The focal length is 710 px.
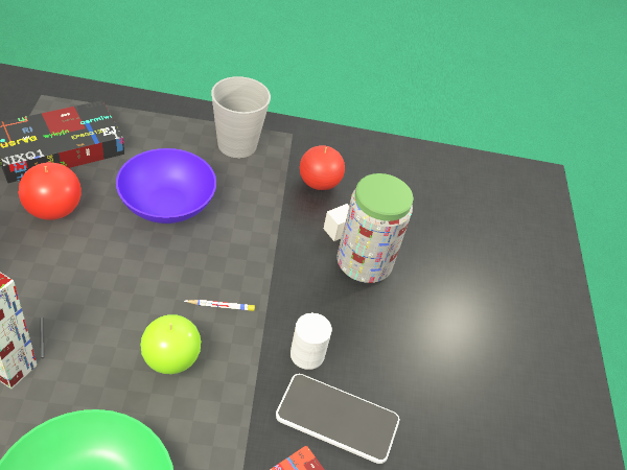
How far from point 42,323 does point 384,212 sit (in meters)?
0.451

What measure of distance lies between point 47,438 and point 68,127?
0.498m

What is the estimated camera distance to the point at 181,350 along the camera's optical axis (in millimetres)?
838

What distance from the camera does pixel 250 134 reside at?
110.7cm

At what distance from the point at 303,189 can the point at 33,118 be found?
1.406 feet

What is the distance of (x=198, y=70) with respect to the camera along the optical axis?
237.7 cm

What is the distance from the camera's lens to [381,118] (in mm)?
2340

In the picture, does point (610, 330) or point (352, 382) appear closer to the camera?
point (352, 382)

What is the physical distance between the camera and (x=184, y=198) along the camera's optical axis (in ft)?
3.502

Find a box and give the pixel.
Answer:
(56,139)

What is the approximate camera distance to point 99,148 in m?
1.085

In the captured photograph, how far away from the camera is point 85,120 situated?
3.620ft

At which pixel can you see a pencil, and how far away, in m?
(223, 304), 0.947 m

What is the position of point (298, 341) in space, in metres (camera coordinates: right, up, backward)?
(-0.019, -0.130, -0.875)

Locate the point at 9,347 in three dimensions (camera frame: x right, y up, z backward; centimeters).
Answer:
(-33.4, -12.3, -79.3)

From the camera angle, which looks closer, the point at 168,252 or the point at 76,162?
the point at 168,252

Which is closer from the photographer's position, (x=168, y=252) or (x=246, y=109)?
(x=168, y=252)

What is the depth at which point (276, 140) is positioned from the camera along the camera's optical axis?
1.189m

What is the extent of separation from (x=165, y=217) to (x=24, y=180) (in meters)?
0.195

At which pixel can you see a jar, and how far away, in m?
(374, 227), 0.921 m
